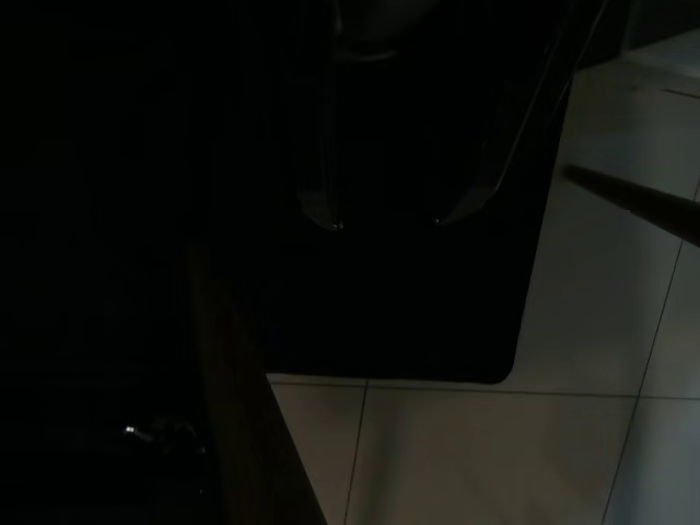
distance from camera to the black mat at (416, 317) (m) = 0.783
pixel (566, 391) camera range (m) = 0.872
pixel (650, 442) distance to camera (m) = 0.939
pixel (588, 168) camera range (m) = 0.764
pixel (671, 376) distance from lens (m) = 0.904
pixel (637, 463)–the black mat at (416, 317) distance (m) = 0.639
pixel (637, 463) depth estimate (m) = 0.949
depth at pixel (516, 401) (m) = 0.861
